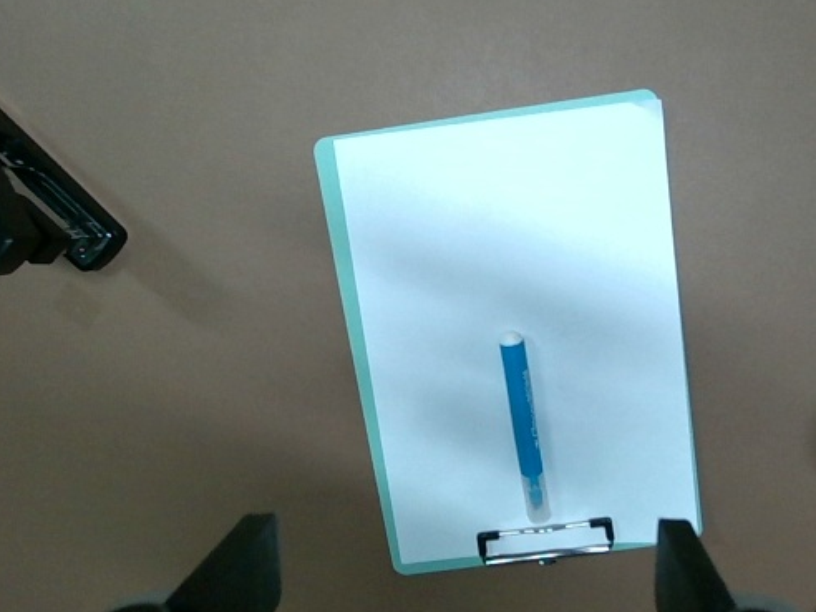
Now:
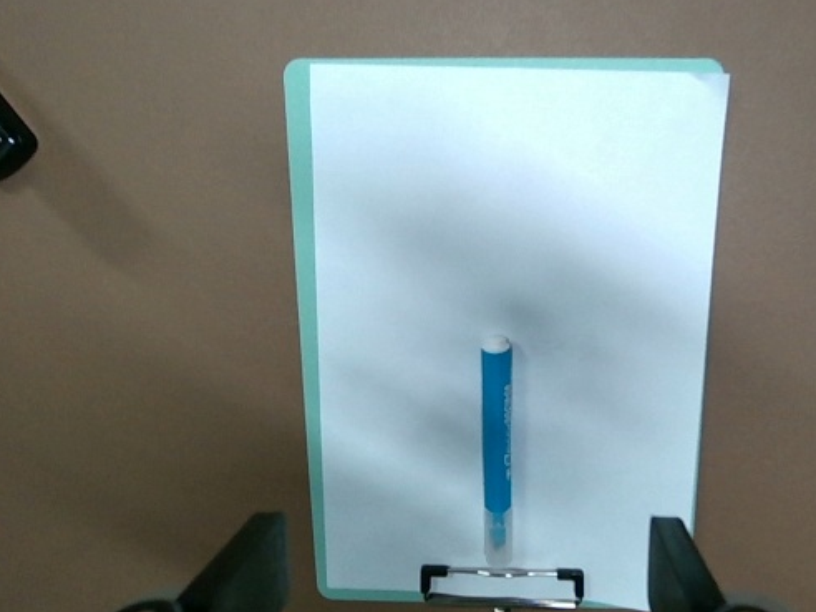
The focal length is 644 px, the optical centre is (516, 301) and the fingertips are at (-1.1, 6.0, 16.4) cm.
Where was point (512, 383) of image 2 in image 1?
[528, 368]
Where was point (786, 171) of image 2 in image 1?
[720, 167]
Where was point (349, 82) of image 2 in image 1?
[366, 149]
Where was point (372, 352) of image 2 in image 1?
[412, 361]
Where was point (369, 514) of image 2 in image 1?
[428, 497]
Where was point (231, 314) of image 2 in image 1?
[295, 347]
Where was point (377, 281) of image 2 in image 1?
[408, 303]
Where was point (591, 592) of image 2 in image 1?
[620, 535]
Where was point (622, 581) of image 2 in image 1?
[645, 520]
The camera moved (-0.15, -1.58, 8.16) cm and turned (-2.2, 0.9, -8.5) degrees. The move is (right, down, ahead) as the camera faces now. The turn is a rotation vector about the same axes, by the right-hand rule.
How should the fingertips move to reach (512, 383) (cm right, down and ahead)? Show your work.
In image 1: (528, 368)
Lens distortion: small
Corrected for the turn = (528, 368) rotated by (2.2, -0.9, 8.5) degrees = (510, 343)
Disparity in y = 343 − 383 = -40 px
Pixels from centre = 343 − 301 = 42 px
Depth = (focal length × move down − pixels from centre × move ahead) ÷ disparity = (644 × (-1.58) − 42 × 8.16) ÷ (-40) = (-1017.52 − 342.72) ÷ (-40) = -1360.24 ÷ (-40) = 34.0 cm
Right of the camera = (x − centre x) × depth ÷ focal length = (512 − 516) × 34.0 ÷ 644 = -0.2 cm
Down from the camera = (y − centre y) × depth ÷ focal length = (383 − 301) × 34.0 ÷ 644 = 4.3 cm
Offset = (right, down, depth) − fingertips = (-0.2, 4.3, 34.0) − (-1.1, 6.0, 16.4) = (0.9, -1.7, 17.6) cm
Is that point where the fingertips would close? no
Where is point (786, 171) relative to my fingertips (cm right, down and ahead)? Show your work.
In image 1: (720, 167)
Lens distortion: small
Corrected for the turn = (720, 167) rotated by (2.2, -0.9, 8.5) degrees = (730, 173)
Disparity in x = 730 − 786 = -56 px
Pixels from centre = 730 − 516 = 214 px
Depth = (focal length × move right − pixels from centre × move ahead) ÷ disparity = (644 × (-0.15) − 214 × 8.16) ÷ (-56) = (-96.6 − 1746.24) ÷ (-56) = -1842.84 ÷ (-56) = 32.9 cm
Right of the camera ≈ 14.0 cm
Down from the camera ≈ -6.7 cm
Offset = (right, down, depth) − fingertips = (14.0, -6.7, 32.9) − (-1.1, 6.0, 16.4) = (15.1, -12.7, 16.5) cm
Is that point where the fingertips would close? no
